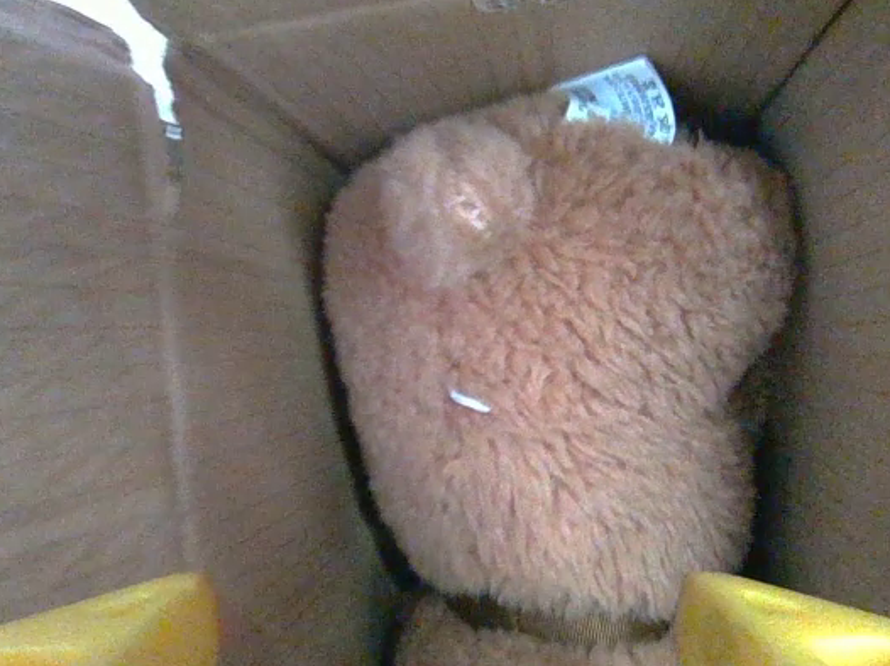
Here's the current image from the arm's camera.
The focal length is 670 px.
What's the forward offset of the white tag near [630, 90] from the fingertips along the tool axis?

Around 9.5 centimeters forward.

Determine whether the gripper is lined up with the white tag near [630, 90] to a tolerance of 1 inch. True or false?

False

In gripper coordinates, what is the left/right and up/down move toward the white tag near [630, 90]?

It's 4.3 centimeters right and 6.1 centimeters up in the gripper's frame.

